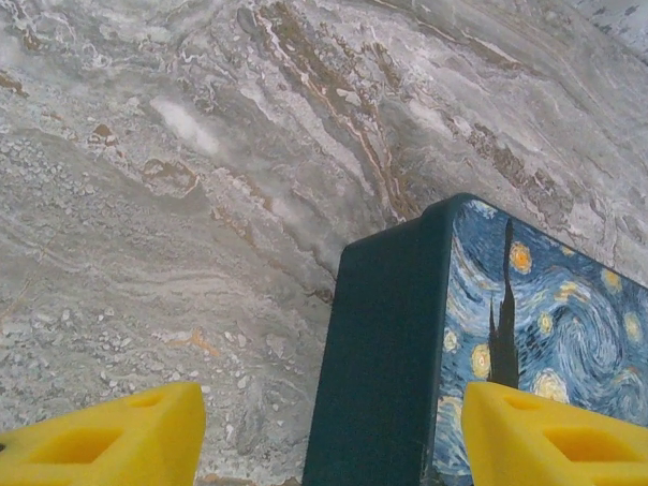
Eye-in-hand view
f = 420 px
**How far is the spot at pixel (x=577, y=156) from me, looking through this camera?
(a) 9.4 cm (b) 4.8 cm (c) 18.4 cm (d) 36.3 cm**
(d)

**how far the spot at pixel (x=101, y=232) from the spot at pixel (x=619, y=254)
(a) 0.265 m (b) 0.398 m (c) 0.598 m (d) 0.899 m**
(b)

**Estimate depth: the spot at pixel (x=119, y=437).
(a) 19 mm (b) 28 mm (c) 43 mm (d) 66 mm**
(d)

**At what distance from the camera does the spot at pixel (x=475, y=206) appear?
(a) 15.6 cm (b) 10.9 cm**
(a)

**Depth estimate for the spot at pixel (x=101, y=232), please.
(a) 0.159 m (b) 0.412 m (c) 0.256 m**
(a)

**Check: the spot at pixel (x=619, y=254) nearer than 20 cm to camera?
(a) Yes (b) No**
(b)

